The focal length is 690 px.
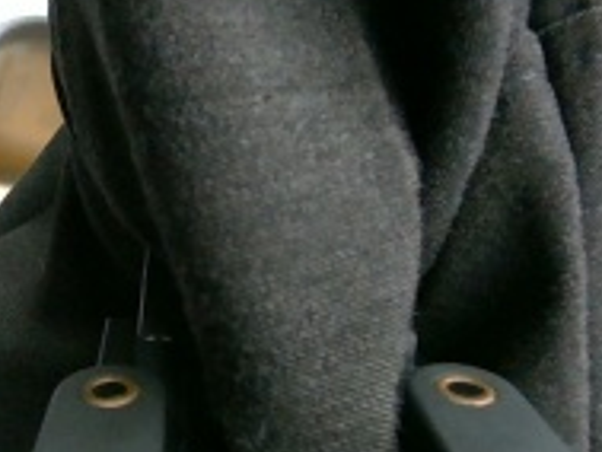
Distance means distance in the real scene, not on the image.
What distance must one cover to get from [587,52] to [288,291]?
0.06 meters

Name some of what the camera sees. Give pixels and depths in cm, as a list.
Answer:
- cloth (342,154): 7.5 cm

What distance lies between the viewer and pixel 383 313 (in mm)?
75

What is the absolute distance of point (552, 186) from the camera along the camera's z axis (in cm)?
9.1

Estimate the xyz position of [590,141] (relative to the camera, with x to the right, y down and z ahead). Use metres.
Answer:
(0.037, -0.011, 0.098)

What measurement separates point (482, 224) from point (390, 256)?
0.02 metres

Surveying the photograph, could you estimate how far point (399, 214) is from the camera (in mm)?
78

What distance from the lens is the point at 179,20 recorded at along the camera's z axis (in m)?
0.07

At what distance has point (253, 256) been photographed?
0.07 metres

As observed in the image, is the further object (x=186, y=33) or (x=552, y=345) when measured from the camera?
(x=552, y=345)

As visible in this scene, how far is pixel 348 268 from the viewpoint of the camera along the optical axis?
0.07m

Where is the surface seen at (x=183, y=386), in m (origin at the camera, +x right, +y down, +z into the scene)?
(-0.014, 0.019, 0.080)

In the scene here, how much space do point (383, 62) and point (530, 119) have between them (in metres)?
0.02

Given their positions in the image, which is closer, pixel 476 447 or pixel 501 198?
pixel 476 447

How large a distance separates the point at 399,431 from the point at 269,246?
0.94 inches

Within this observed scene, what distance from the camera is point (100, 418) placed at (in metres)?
0.07

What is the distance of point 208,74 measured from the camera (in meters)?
0.07

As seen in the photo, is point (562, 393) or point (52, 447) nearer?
point (52, 447)
